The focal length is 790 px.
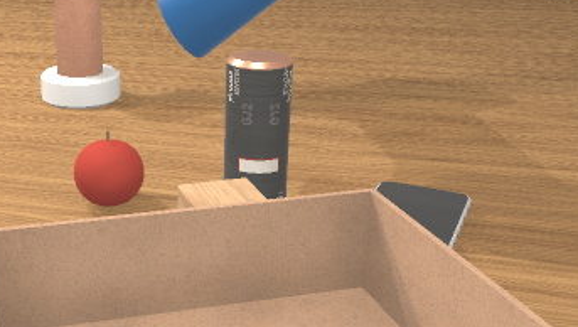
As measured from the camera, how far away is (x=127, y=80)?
1.05 meters

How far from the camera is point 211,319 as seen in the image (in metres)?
0.51

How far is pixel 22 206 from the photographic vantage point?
2.162ft

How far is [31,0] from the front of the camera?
1.62 meters

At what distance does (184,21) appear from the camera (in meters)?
0.68

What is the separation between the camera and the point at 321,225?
538mm

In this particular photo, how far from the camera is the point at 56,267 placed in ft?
1.56

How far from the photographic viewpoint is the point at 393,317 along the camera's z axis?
53.3 centimetres

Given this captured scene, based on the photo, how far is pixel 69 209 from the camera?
2.163 feet
